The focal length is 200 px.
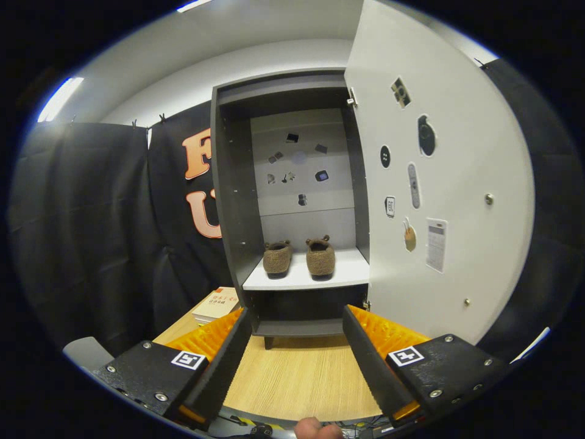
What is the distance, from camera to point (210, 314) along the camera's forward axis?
0.601 metres

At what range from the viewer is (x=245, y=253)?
548 millimetres

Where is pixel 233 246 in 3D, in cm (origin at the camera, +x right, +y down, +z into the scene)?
(-14.9, 7.5, 48.0)

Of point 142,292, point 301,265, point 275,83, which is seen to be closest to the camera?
point 275,83

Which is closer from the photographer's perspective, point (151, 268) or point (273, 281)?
point (273, 281)

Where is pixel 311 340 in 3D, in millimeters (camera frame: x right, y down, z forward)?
(62, 451, 537)

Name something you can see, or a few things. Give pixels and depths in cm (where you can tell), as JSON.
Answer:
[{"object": "light wooden table", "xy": [298, 378]}, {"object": "white shelf", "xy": [304, 279], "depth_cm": 48.0}]

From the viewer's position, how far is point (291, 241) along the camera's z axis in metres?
0.735

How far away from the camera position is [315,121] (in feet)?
2.133

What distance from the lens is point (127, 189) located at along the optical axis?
0.867 m

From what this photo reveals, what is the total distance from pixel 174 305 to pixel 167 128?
1.265 m

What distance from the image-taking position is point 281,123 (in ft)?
2.172

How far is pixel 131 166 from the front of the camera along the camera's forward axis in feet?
2.925

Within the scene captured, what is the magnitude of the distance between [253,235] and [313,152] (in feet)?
1.290

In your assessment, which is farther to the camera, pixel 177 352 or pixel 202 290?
pixel 202 290

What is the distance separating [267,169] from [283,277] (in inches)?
17.08

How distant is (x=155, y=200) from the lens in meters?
0.993

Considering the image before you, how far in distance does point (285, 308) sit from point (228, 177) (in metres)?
0.493
